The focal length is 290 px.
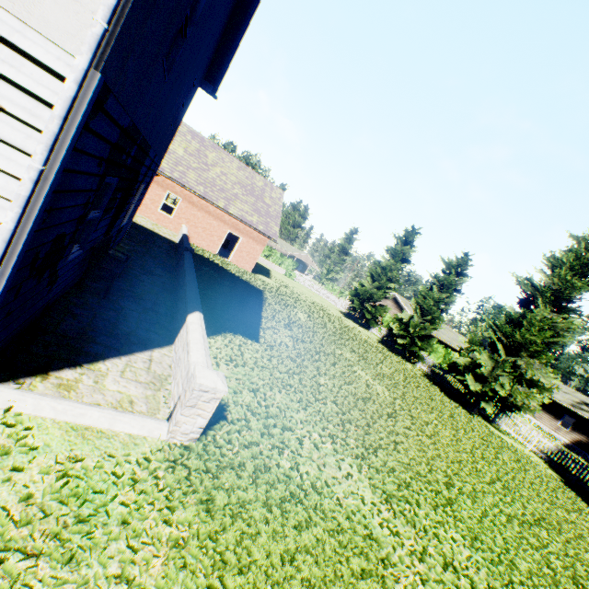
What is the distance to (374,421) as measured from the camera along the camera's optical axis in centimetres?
877

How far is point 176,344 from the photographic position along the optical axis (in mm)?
6148

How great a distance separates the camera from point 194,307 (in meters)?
6.68

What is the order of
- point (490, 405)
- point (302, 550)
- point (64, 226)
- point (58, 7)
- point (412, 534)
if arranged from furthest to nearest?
point (490, 405) > point (412, 534) > point (64, 226) > point (302, 550) > point (58, 7)

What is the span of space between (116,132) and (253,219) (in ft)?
65.7

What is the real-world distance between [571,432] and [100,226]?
156 feet

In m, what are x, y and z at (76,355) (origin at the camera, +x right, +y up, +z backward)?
(-3.33, -0.94, -4.50)

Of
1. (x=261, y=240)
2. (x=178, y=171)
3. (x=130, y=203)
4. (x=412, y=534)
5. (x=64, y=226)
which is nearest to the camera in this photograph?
(x=64, y=226)

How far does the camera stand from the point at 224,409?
519 centimetres

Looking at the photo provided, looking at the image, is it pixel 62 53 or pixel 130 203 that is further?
pixel 130 203

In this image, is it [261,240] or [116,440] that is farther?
[261,240]

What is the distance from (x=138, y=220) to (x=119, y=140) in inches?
617

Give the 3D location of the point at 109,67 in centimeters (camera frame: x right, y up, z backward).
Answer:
(-173, 213, -276)

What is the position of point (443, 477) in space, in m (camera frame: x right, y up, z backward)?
(3.95, -4.86, -7.83)

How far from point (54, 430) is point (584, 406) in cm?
4919

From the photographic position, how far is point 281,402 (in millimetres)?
6785

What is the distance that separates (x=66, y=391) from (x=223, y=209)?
19.9 metres

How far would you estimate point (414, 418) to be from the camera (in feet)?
37.0

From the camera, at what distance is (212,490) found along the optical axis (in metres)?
3.62

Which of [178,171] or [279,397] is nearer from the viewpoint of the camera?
[279,397]

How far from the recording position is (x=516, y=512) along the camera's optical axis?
8289 millimetres

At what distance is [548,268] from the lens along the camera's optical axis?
63.1 ft

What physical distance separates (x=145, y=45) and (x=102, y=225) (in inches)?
158
